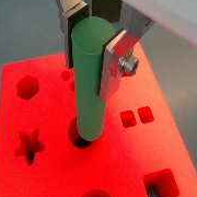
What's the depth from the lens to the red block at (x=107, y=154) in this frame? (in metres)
about 0.205 m
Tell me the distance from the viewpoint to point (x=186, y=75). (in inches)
about 13.7 in
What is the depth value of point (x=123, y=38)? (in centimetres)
about 10.7 cm
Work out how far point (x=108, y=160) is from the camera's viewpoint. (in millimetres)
about 202 mm
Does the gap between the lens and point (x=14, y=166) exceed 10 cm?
yes
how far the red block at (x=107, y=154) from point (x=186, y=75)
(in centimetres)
about 22.9 cm
